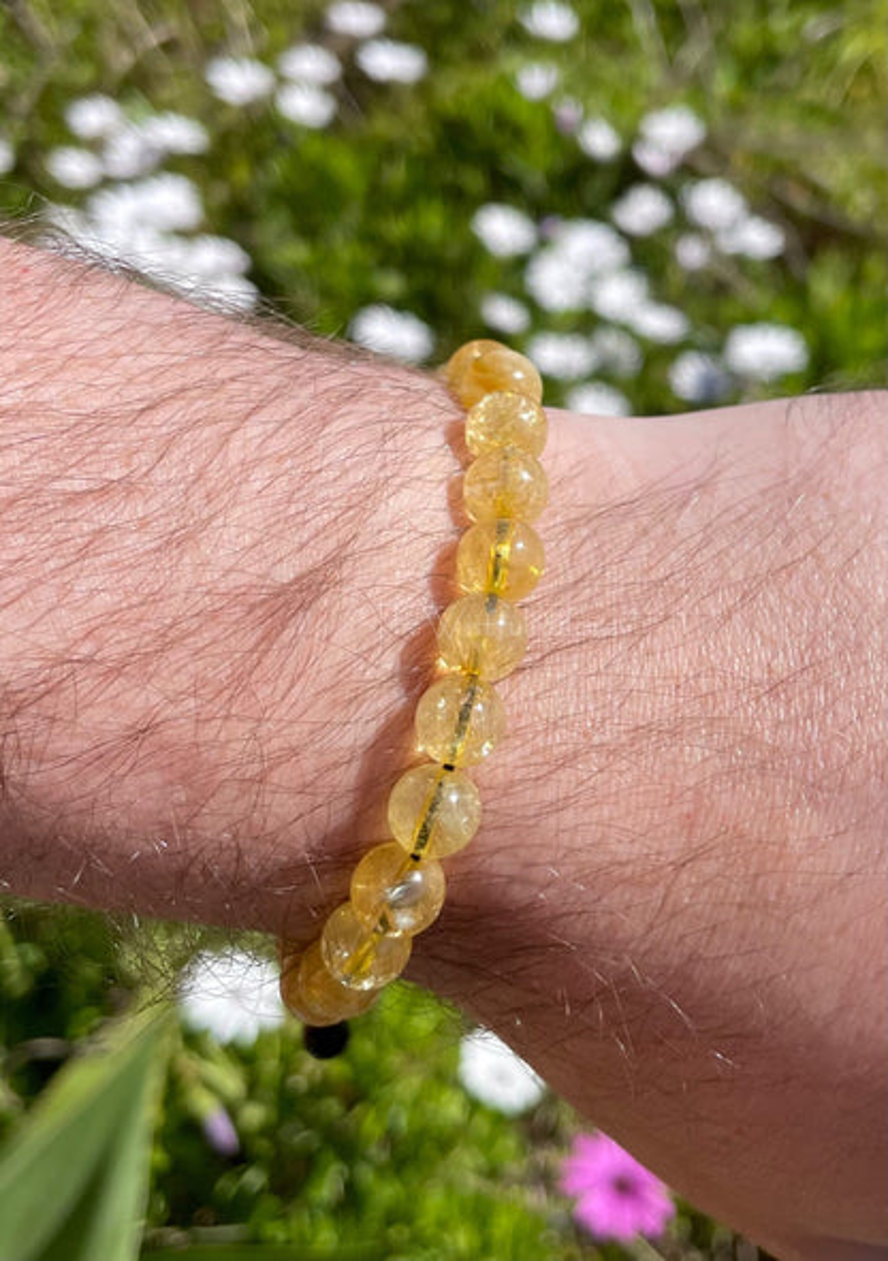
Question: What's the real length of the bracelet near column 440, row 707, longest dimension?
Answer: 63 millimetres

Question: How far would I have to move to get from the yellow bead near column 434, row 811 to the bracelet near column 440, row 707 in a straight line?
Answer: 9 millimetres

Question: Depth of the bracelet near column 440, row 707 from the viewer?
Answer: 186 millimetres

